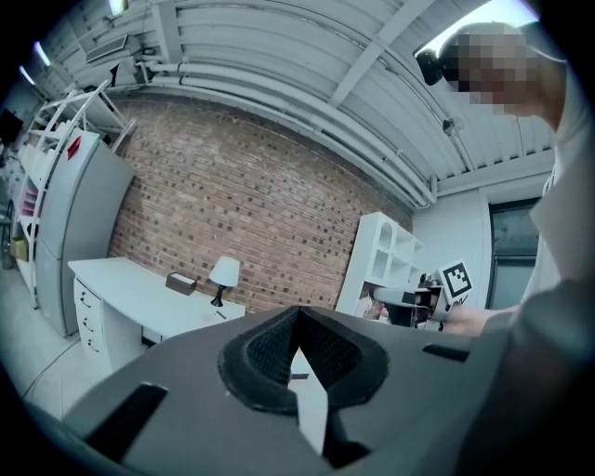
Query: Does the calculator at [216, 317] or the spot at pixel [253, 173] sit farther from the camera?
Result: the spot at pixel [253, 173]
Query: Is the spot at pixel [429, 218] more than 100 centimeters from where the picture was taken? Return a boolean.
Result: true
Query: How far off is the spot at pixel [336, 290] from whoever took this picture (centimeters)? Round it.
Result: 138 centimeters
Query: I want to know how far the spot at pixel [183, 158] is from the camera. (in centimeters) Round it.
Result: 94 centimeters
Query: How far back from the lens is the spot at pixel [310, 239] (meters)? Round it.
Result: 1.31 meters
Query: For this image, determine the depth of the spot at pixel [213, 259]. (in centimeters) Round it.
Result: 102 centimeters
